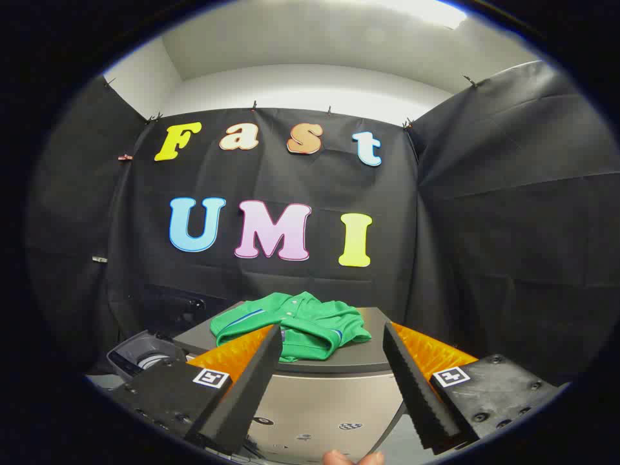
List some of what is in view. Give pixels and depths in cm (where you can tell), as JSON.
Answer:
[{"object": "grey machine", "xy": [330, 400]}, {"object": "crumpled green shirt", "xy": [298, 326], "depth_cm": 29.4}]

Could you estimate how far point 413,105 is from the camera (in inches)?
52.91

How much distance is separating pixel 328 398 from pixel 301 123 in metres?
1.489

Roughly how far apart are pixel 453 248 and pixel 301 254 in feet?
2.440

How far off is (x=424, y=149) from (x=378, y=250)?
830mm

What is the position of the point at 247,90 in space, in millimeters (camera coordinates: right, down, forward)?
(-561, -1322, 1295)

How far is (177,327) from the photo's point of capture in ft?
1.754

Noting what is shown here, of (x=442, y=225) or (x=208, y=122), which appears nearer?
(x=442, y=225)

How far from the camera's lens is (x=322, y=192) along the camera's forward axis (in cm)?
111.7

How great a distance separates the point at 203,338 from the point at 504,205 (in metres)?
1.016

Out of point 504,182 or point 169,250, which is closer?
point 504,182

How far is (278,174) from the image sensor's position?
43.87 inches

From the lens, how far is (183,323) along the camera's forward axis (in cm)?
53.9

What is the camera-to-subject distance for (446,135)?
3.008 feet

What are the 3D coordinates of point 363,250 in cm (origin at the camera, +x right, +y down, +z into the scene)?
(27.6, 10.8, 105.9)

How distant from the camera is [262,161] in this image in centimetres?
112.3

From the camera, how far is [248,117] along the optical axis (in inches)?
47.05

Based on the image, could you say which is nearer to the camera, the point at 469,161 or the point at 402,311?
the point at 469,161
